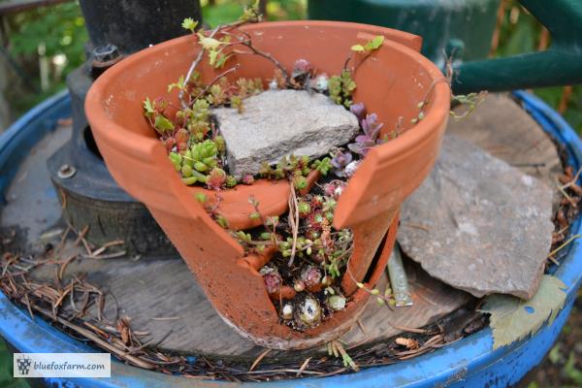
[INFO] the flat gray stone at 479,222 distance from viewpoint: 79.8 centimetres
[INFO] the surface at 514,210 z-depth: 80.9 centimetres
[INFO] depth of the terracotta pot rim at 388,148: 54.4 centimetres
